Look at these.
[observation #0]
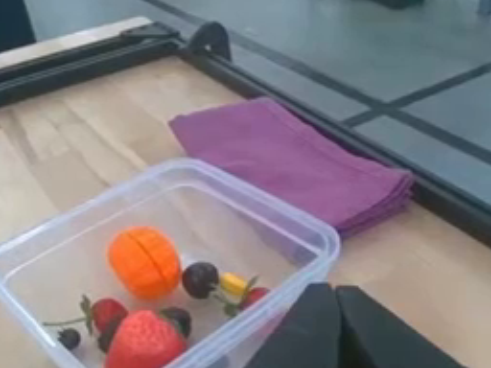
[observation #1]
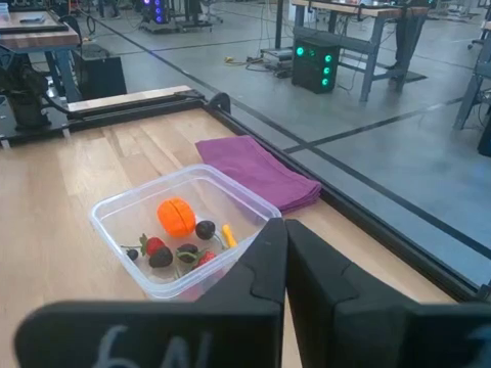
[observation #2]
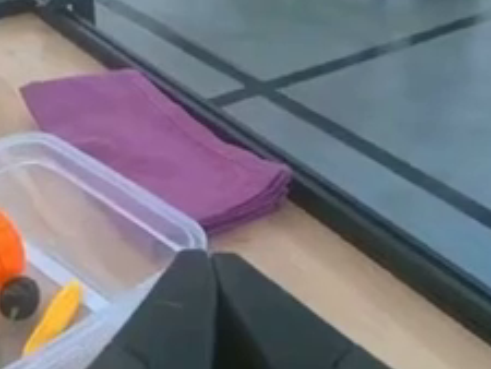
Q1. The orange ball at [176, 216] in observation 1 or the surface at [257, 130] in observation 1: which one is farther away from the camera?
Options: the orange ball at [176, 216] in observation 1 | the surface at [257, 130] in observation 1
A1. the surface at [257, 130] in observation 1

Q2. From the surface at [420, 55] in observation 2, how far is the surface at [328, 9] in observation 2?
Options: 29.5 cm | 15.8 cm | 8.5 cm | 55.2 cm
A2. 55.2 cm

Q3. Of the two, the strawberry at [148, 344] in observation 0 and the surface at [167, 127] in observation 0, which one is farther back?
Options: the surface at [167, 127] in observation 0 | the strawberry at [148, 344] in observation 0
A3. the surface at [167, 127] in observation 0

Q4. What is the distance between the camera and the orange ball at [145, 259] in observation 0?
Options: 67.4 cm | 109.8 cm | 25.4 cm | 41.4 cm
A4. 41.4 cm

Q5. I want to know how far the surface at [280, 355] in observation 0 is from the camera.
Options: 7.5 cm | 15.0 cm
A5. 7.5 cm

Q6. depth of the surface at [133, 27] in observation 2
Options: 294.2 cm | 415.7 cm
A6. 294.2 cm

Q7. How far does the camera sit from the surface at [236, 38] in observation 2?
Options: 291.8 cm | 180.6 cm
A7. 291.8 cm

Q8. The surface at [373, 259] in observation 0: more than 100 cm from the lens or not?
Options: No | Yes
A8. No

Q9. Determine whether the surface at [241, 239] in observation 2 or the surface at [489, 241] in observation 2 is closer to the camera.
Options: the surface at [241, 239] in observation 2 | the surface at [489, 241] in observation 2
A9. the surface at [241, 239] in observation 2

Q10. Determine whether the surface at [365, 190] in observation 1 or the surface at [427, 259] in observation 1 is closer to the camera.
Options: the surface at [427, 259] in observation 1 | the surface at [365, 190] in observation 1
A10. the surface at [427, 259] in observation 1

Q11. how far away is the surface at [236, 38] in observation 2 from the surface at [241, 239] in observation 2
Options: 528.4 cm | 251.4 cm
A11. 251.4 cm

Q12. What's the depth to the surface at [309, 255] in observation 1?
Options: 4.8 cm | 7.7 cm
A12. 7.7 cm

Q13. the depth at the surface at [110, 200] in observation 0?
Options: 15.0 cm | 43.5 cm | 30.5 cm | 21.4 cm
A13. 43.5 cm

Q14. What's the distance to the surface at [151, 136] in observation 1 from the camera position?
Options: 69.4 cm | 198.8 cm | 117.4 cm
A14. 69.4 cm

